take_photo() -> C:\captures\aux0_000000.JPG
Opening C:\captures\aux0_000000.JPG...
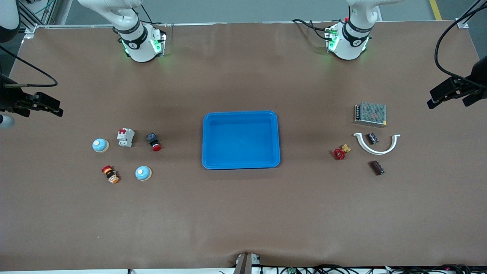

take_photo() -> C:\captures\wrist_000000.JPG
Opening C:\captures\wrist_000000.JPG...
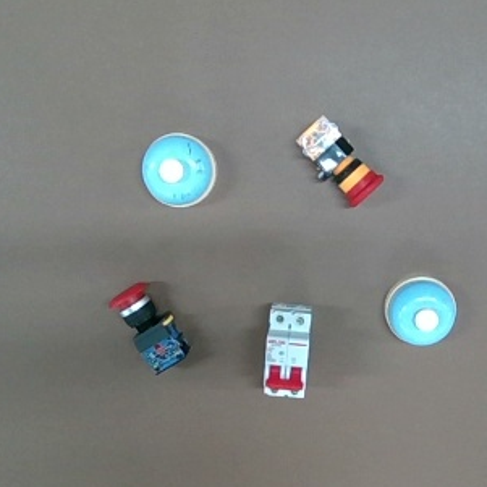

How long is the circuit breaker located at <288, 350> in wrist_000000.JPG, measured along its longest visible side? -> About 79 millimetres
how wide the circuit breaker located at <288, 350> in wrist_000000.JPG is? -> About 36 millimetres
